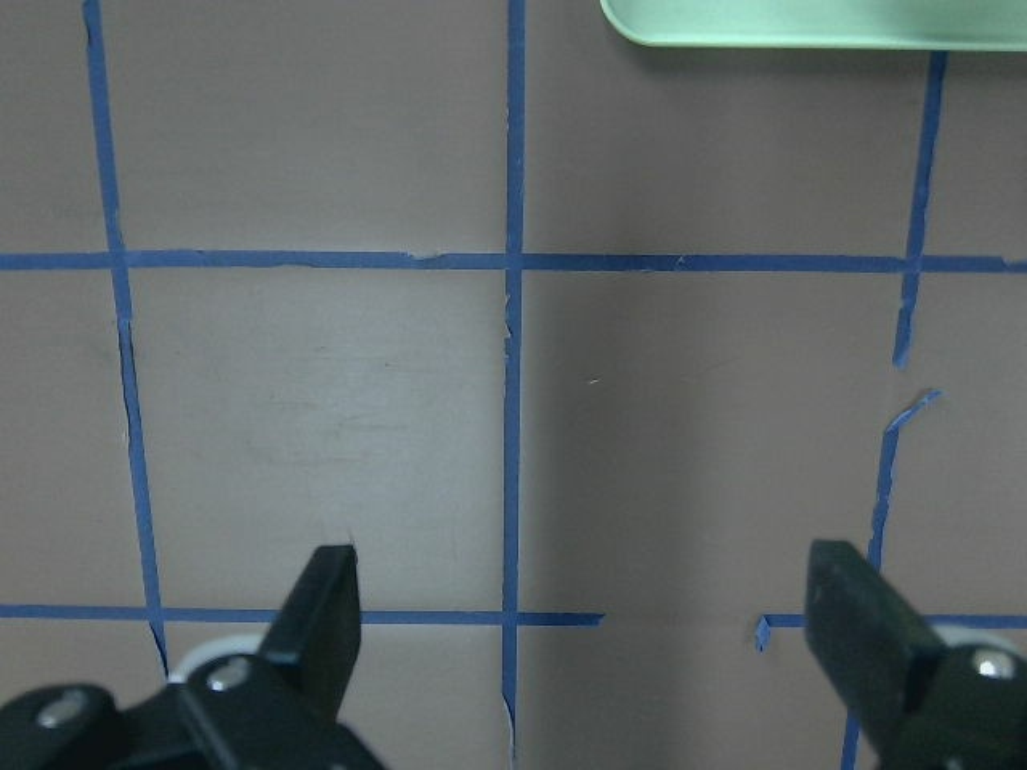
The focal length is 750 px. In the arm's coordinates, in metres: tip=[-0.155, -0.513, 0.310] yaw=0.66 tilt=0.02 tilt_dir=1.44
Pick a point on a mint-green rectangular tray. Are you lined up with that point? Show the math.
Mint-green rectangular tray: pixel (933, 24)
Going straight down, the gripper lands at: (549, 351)
Error right in the image ≈ 0.214 m
Error up in the image ≈ 0.181 m
Image right, in the arm's axes = (cos(yaw), sin(yaw)) = (cos(0.66), sin(0.66)) = (0.790, 0.613)
Image up, in the arm's axes = (-sin(yaw), cos(yaw)) = (-0.613, 0.790)
Move = error right × image right + error up × image up = 0.214 × (0.790, 0.613) + 0.181 × (-0.613, 0.790) = (0.058, 0.274) m
Target = tip + move = (-0.155, -0.513) + (0.058, 0.274) = (-0.097, -0.239) m
Distance to move = √(0.058² + 0.274²) = 0.280 m
Lined up (within 0.02 m)? 0.280 ≥ 0.02, so no
